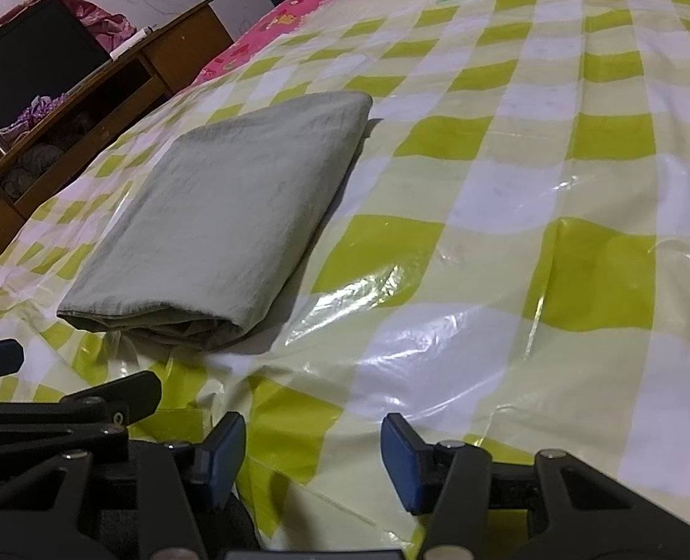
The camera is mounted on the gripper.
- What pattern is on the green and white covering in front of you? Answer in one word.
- Checkered
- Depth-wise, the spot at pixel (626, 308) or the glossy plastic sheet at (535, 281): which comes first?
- The spot at pixel (626, 308)
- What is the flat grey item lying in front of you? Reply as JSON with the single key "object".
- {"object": "folded cloth"}
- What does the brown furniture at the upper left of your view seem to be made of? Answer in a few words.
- Brown wood
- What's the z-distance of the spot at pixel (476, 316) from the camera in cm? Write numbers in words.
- Eighteen centimetres
